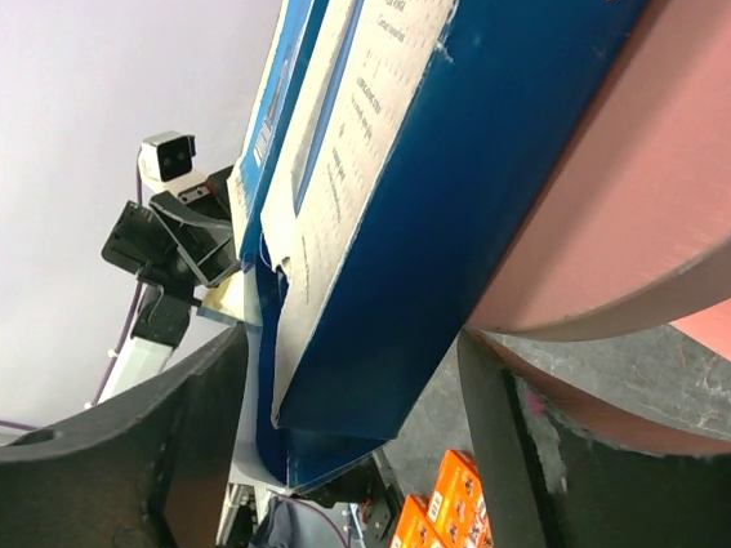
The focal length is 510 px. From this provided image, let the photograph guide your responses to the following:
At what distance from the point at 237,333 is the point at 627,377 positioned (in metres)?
0.452

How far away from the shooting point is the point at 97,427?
7.7 centimetres

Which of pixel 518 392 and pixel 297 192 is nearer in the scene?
pixel 518 392

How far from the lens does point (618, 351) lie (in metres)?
0.494

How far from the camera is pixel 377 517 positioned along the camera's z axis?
81.7 cm

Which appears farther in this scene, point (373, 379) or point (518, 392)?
point (373, 379)

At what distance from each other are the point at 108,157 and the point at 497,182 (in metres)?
0.909

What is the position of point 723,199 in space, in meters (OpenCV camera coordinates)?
(0.048, -0.010, 0.068)

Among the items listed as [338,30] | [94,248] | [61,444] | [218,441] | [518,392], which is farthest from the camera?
[94,248]

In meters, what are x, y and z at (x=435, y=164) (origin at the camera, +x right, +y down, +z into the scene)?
(0.013, -0.021, 0.096)

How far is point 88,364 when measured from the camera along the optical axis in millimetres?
988

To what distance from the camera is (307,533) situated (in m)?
1.084

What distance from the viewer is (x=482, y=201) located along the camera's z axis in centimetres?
10.1

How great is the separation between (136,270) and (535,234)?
537 mm

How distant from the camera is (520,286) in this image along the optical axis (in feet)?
0.334

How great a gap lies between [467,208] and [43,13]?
91.2 cm

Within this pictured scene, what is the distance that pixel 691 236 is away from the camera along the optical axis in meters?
0.071

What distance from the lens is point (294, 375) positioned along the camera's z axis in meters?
0.119

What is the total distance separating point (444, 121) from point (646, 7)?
3.8cm

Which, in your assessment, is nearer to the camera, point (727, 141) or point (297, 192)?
point (727, 141)

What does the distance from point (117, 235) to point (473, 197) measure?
1.679 feet

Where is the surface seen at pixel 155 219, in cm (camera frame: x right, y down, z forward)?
(-22.7, -5.9, 53.9)

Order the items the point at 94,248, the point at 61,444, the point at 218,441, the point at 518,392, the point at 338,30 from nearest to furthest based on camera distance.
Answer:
the point at 61,444 < the point at 518,392 < the point at 218,441 < the point at 338,30 < the point at 94,248
